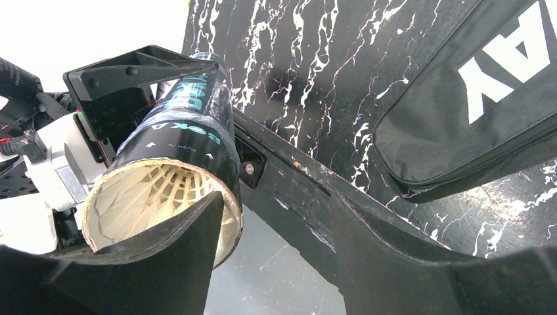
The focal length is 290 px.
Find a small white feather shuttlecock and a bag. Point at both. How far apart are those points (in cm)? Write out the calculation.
Small white feather shuttlecock: pixel (150, 189), depth ~ 14.6 cm
Bag: pixel (465, 131), depth ~ 28.5 cm
Gap across the image ~ 25.9 cm
Depth gap = 28.5 - 14.6 = 13.9 cm
Straight-line distance = sqrt(gap across the image**2 + depth gap**2) = sqrt(25.9**2 + 13.9**2) = 29.4 cm
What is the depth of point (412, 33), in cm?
31.9
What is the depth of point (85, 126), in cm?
24.5
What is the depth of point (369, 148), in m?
0.368
